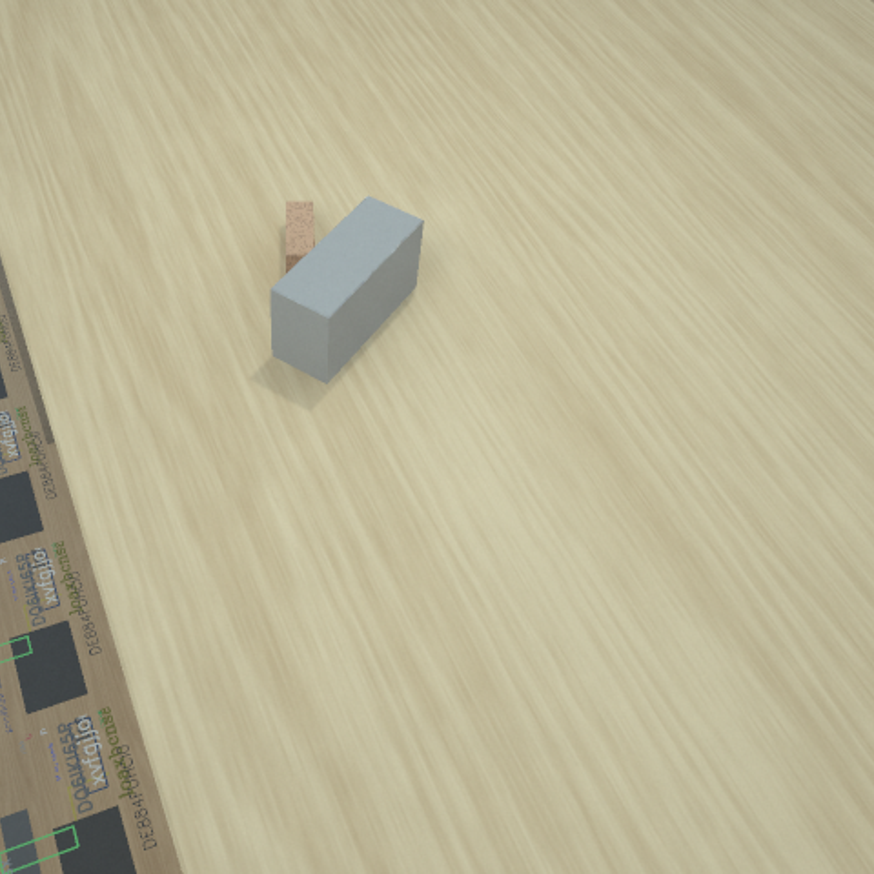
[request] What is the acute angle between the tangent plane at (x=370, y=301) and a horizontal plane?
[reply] 90 degrees
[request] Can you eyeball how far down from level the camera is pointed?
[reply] 51 degrees
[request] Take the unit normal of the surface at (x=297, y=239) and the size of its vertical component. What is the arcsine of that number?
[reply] 90 degrees
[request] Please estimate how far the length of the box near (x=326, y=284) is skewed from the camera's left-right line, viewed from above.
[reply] 60 degrees
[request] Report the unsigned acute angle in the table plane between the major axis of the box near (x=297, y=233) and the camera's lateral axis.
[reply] 84 degrees
